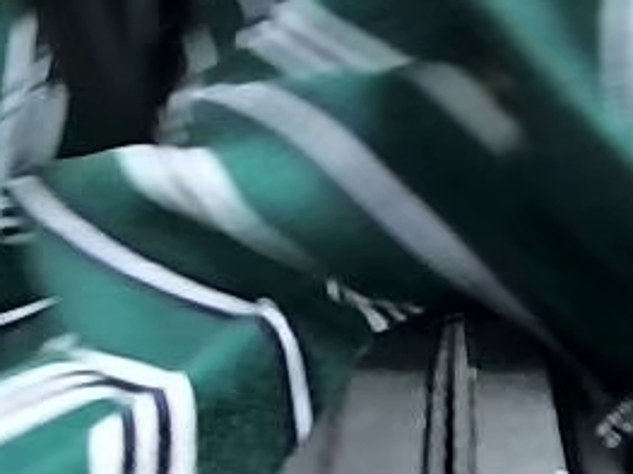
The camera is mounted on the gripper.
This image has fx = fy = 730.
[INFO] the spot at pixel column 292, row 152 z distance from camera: 98 millimeters.
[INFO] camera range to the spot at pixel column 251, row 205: 100 millimeters.
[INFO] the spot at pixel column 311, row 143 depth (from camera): 97 millimeters.
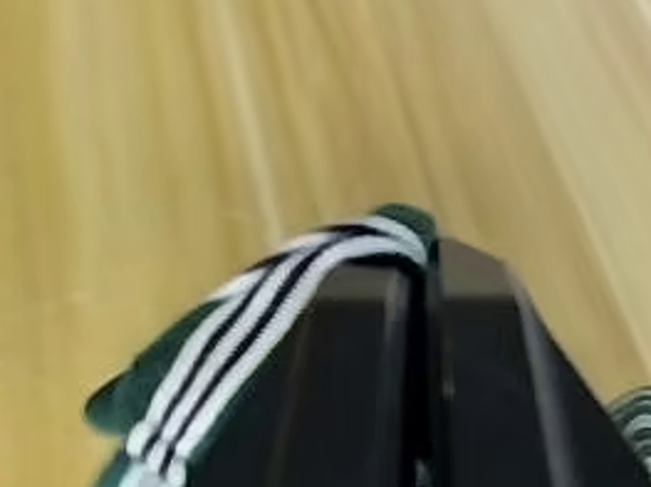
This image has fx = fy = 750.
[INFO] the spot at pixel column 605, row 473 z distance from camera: 62 millimeters.
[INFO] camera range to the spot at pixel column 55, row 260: 210 millimeters.
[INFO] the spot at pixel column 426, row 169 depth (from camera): 281 millimeters.
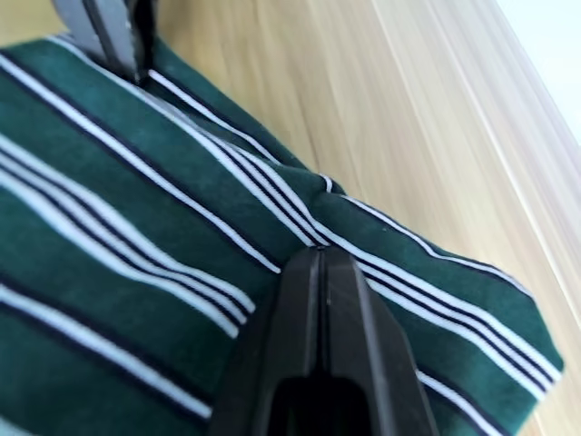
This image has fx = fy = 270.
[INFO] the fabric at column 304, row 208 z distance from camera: 103 millimeters.
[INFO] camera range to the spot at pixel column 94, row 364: 72 millimeters.
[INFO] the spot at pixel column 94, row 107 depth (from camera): 89 millimeters.
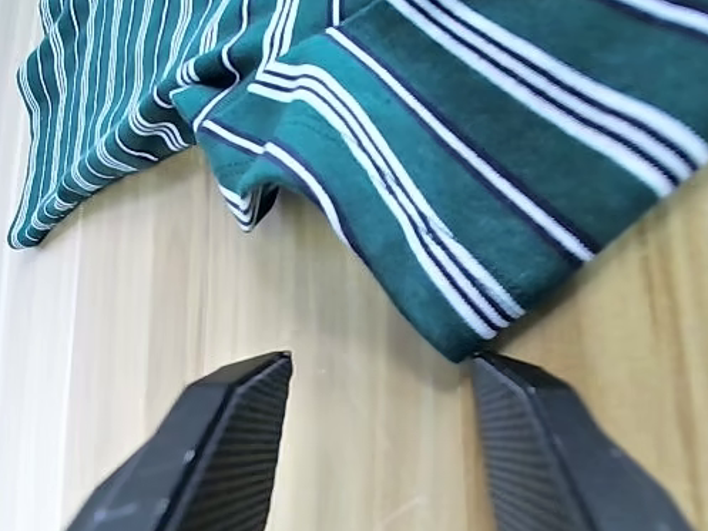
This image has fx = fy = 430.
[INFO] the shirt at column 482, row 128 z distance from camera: 90 millimeters.
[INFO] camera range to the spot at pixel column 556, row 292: 83 millimeters.
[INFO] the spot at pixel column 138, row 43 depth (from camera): 218 millimeters.
